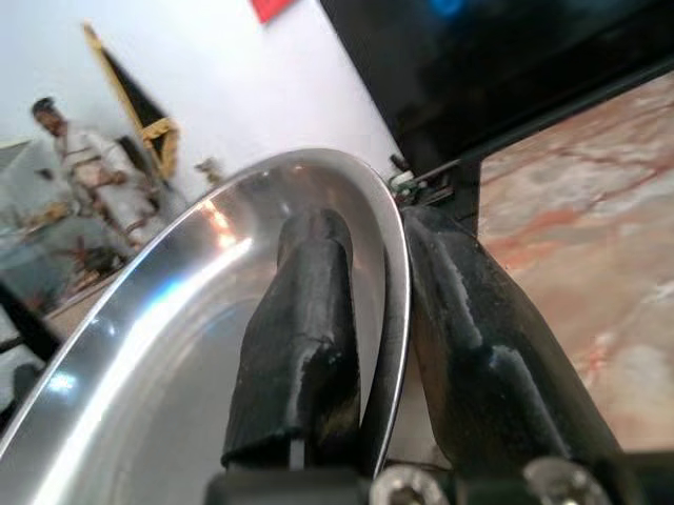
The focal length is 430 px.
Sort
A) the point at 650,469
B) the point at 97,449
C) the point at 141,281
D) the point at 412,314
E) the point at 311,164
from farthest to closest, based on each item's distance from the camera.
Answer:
the point at 141,281, the point at 97,449, the point at 311,164, the point at 412,314, the point at 650,469

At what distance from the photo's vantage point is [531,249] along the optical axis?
1.475 feet

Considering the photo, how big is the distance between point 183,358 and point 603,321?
0.958 feet

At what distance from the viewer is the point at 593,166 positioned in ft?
1.75

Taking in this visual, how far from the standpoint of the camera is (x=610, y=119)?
0.65 metres

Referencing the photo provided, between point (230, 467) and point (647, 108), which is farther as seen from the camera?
point (647, 108)

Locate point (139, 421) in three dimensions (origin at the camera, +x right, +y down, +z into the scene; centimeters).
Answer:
(-8.6, 7.5, 18.5)

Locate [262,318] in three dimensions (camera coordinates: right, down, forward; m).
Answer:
(-0.012, 0.011, 0.067)

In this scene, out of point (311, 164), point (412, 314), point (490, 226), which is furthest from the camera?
point (490, 226)

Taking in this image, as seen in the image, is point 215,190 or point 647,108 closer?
point 215,190

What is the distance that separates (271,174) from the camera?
0.18 m

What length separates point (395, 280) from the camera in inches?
3.11

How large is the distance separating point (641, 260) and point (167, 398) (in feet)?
1.20

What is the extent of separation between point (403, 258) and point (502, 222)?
50.5 centimetres

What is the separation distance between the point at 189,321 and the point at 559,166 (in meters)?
0.57

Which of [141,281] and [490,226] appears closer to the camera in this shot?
[141,281]

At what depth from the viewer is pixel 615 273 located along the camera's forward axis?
34.9 centimetres

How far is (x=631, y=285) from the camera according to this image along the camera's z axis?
0.33 meters

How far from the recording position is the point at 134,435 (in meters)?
0.18

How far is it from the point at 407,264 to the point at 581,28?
1.12 meters

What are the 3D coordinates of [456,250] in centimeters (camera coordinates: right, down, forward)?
(2.1, 0.0, 7.3)

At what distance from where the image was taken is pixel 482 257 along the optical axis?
7.2 centimetres

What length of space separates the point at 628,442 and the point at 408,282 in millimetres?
233
